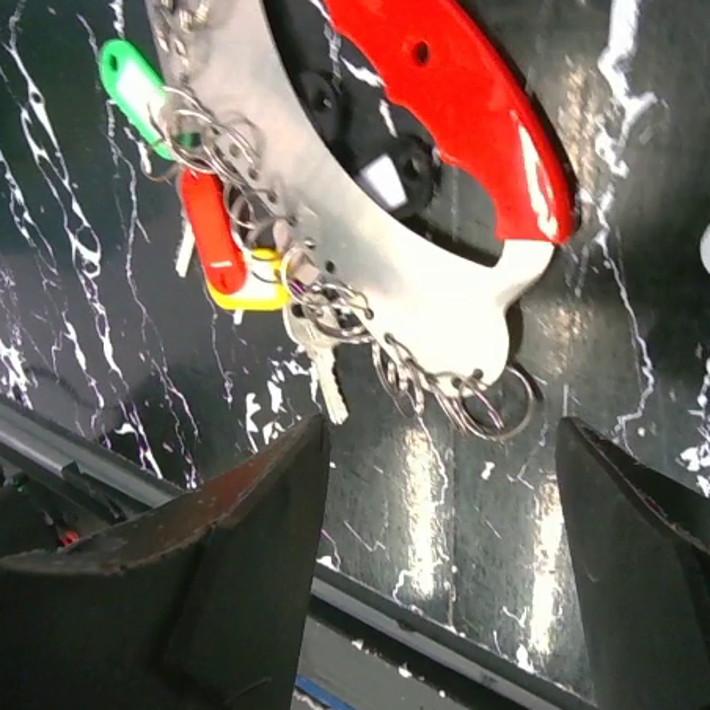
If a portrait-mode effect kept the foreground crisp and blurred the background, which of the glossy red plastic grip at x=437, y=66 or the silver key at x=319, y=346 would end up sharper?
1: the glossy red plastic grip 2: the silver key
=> 1
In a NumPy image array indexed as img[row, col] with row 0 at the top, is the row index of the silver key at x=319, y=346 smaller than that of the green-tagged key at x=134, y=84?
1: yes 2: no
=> 2
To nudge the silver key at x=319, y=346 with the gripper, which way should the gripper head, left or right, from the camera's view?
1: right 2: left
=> 2
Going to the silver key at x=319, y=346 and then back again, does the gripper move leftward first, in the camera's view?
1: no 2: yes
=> 2
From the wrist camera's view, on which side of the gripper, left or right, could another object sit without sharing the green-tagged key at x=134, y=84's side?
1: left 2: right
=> 2
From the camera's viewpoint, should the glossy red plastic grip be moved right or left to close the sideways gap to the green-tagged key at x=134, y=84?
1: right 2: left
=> 2
